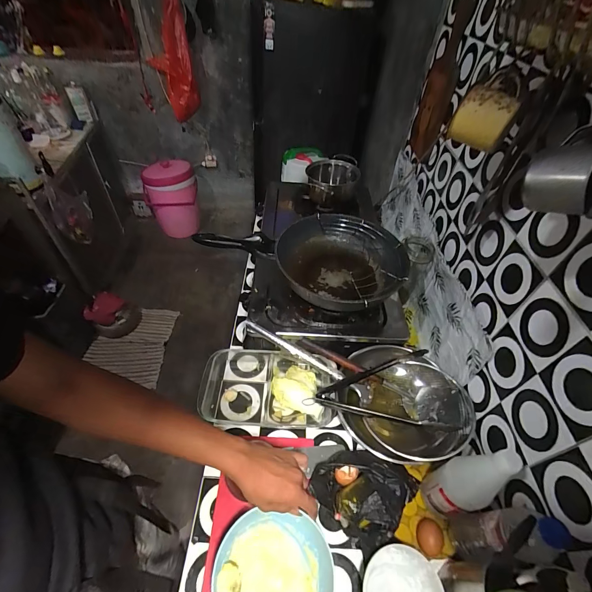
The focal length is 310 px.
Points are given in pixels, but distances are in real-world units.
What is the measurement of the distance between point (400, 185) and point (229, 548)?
3.429 ft

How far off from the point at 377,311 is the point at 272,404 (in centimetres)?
32.0

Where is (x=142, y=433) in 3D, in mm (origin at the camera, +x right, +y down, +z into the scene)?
(-208, 187, 422)

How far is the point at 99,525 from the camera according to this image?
36.1 cm

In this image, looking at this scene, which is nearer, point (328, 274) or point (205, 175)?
point (328, 274)

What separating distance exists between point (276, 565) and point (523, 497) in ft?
1.294

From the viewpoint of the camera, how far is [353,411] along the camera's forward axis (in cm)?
60.0

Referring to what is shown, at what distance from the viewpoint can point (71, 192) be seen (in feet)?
5.123

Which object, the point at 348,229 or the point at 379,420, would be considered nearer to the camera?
the point at 379,420

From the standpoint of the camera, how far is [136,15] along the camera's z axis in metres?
1.739

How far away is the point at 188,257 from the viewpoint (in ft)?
6.632

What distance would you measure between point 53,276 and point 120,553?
1504 mm

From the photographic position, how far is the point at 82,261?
162.4 cm

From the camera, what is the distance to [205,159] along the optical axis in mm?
2240

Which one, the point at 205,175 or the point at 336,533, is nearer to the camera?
the point at 336,533

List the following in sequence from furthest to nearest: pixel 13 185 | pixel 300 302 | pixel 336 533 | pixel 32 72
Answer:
pixel 32 72 → pixel 13 185 → pixel 300 302 → pixel 336 533

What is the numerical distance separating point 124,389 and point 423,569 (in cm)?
53.8

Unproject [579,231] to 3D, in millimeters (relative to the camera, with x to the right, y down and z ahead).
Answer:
(368, -83, 404)

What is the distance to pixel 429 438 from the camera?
61.2 cm

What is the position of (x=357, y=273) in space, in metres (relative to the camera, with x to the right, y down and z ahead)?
(0.130, -0.048, 0.657)

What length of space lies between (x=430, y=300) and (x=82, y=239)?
1.656 meters

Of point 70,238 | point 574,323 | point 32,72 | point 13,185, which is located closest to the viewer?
point 574,323

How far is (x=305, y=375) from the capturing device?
73.1cm
